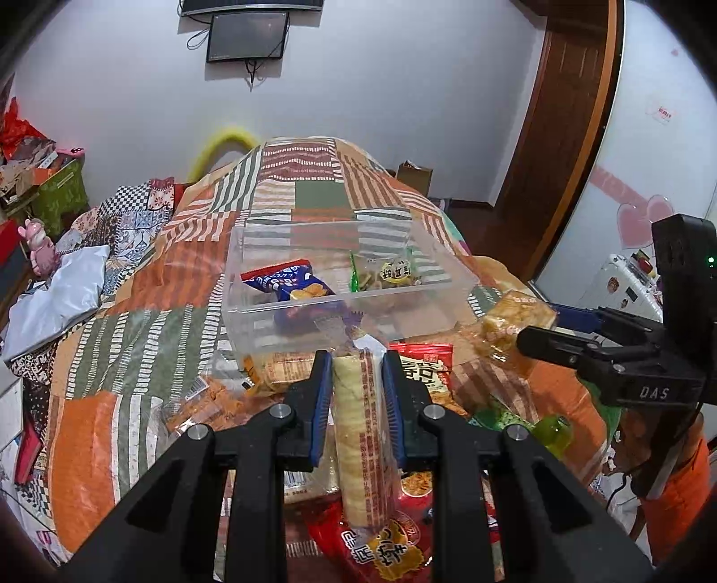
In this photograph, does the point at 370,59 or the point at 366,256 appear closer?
the point at 366,256

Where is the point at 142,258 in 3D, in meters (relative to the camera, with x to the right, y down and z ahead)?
(-0.447, -0.064, 0.436)

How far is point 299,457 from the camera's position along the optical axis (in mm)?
63

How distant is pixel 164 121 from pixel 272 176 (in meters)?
1.17

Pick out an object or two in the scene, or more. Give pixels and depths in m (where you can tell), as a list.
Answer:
- green-edged snack bag (384, 276): 0.311 m
- clear plastic bin (251, 310)
- blue chip packet (291, 281): 0.289 m
- green bottle (556, 431)
- orange cracker pack (210, 398): 0.190 m

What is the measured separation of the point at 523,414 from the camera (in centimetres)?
22.6

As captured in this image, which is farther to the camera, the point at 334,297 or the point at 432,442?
the point at 334,297

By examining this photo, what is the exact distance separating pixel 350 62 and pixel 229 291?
1.57m

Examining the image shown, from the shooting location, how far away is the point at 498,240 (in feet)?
6.39

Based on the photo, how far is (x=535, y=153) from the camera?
1.64 metres

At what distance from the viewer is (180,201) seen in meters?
0.70

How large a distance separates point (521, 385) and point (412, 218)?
1.288ft

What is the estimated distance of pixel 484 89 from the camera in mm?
1449

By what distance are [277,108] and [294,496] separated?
1.61m

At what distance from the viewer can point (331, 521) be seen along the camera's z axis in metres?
0.13

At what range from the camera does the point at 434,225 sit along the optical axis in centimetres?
57.7

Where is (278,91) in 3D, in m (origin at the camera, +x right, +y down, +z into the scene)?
(-0.435, -1.061, 1.151)

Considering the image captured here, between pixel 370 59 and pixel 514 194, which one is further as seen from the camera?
pixel 514 194
